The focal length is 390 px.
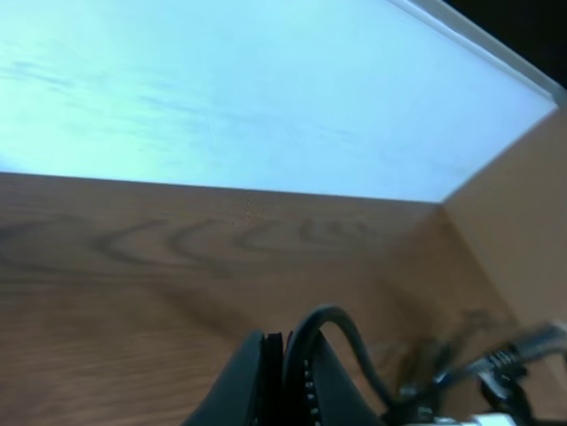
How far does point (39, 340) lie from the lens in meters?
0.365

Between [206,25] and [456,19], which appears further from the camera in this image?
[456,19]

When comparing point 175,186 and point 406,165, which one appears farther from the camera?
point 406,165

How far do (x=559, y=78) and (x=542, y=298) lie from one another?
47.7 centimetres

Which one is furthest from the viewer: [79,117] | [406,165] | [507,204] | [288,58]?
[507,204]

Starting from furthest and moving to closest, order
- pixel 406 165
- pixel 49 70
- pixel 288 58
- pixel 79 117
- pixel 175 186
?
pixel 406 165
pixel 175 186
pixel 288 58
pixel 79 117
pixel 49 70

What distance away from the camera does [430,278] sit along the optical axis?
81.0 centimetres

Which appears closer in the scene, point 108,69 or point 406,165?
point 108,69

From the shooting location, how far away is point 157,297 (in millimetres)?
456

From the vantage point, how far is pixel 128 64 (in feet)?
1.298

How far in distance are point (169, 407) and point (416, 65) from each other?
1.794ft

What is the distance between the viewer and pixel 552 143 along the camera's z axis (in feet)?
2.801

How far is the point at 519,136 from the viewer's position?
898 millimetres

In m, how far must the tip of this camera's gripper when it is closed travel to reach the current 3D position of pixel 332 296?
0.538

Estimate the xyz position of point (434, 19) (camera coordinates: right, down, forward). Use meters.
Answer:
(0.198, -0.254, 0.502)

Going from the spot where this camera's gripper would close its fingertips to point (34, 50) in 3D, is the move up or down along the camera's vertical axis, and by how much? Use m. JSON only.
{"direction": "up", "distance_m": 0.183}

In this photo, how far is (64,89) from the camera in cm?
39.1

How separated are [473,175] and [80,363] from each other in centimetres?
95.4

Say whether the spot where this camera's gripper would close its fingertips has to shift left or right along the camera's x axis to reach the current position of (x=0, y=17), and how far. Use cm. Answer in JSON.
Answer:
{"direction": "left", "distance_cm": 23.7}

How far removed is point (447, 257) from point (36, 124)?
2.759ft

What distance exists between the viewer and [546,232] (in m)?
0.860

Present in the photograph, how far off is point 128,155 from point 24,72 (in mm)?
152

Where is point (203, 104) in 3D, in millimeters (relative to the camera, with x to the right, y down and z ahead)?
(-99, -134, 475)

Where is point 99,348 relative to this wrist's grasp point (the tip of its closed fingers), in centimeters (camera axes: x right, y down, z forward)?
(-18.7, 10.4, 29.4)

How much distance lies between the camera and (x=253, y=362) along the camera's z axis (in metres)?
0.073

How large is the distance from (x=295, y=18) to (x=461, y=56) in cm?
30.4

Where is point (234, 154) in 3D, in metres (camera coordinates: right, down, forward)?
(-0.073, -0.087, 0.574)
